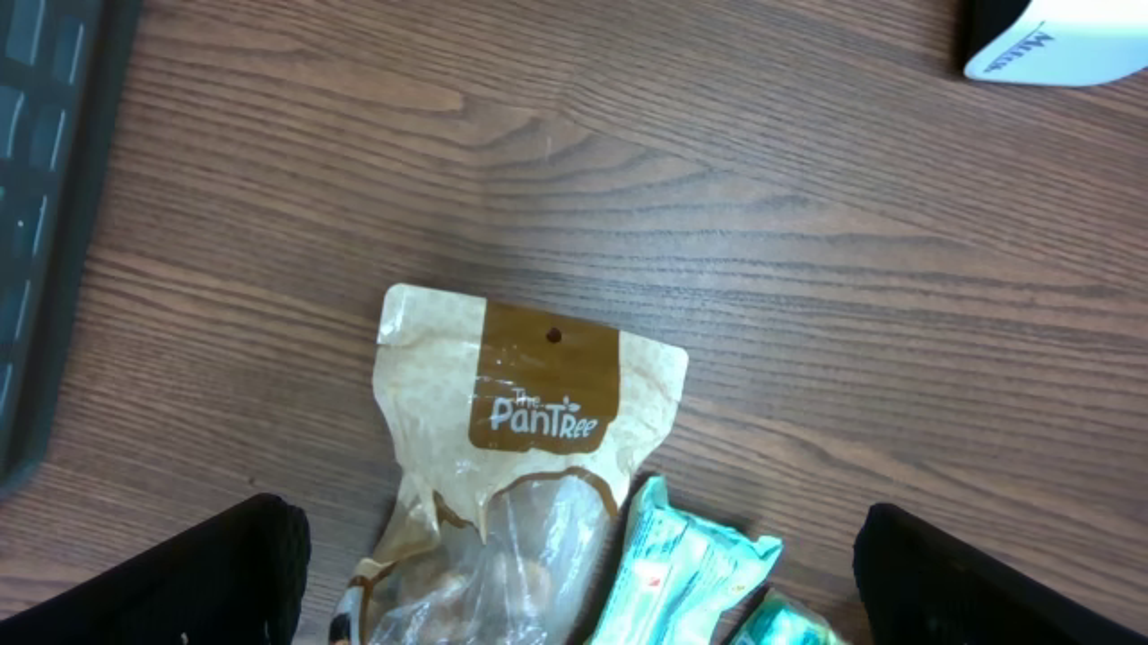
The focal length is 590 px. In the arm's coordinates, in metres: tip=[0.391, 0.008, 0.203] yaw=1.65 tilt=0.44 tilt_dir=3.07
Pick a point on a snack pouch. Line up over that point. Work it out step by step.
Snack pouch: pixel (528, 395)
Spot straight below the gripper: (546, 395)
Error right in the image ≈ -0.008 m
Error up in the image ≈ 0.000 m
Image right, in the arm's axes = (cos(yaw), sin(yaw)) = (cos(1.65), sin(1.65)) = (-0.079, 0.997)
Image up, in the arm's axes = (-sin(yaw), cos(yaw)) = (-0.997, -0.079)
Move = error right × image right + error up × image up = -0.008 × (-0.079, 0.997) + 0.000 × (-0.997, -0.079) = (0.001, -0.008) m
New position = tip + move = (0.391, 0.008) + (0.001, -0.008) = (0.392, 0.000) m
Length of the move = √(0.001² + (-0.008)²) = 0.008 m
Lined up before the move (within 0.02 m)? 0.008 < 0.02, so yes
